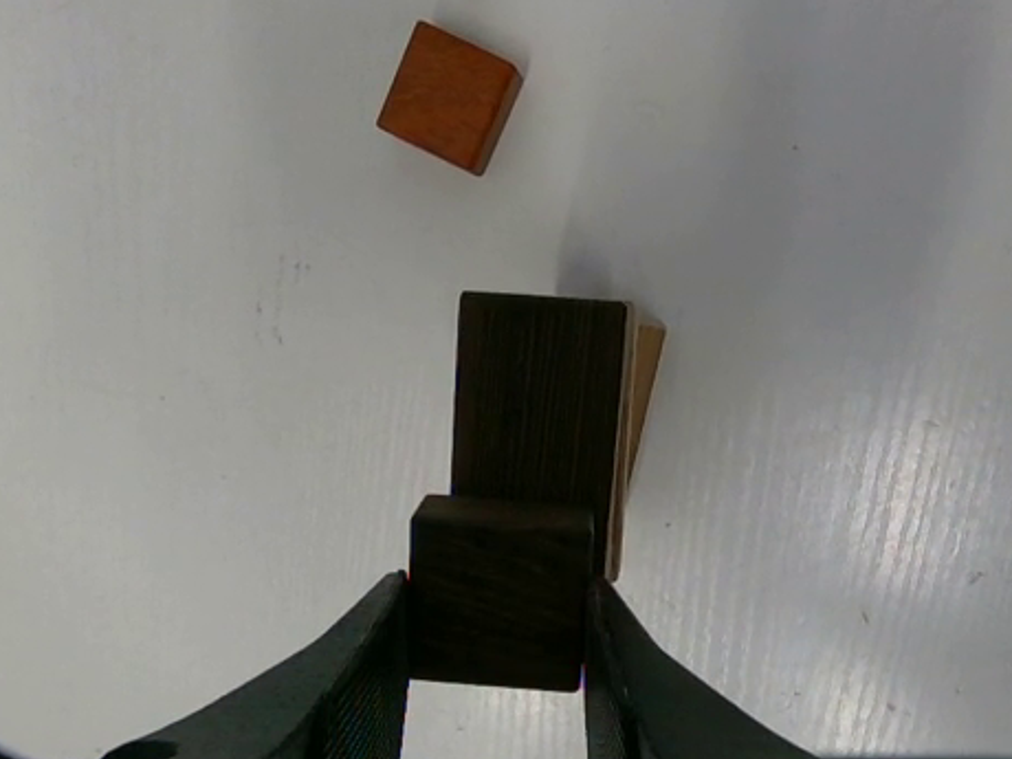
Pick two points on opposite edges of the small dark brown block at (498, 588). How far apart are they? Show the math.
True size: about 3.1 cm
Edges: (490, 685), (506, 503)
Size in the image = sqrt((506 - 490)^2 + (685 - 503)^2) = 183 px
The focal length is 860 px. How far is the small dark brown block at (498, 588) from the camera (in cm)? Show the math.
Depth = focal length * true size / size in the image = 860 * 3.1 / 183 = 14.6 cm
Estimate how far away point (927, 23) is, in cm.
22.0
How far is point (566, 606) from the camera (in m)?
0.14
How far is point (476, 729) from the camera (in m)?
0.28
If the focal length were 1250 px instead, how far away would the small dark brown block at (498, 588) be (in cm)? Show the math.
Depth = focal length * true size / size in the image = 1250 * 3.1 / 183 = 21.2 cm
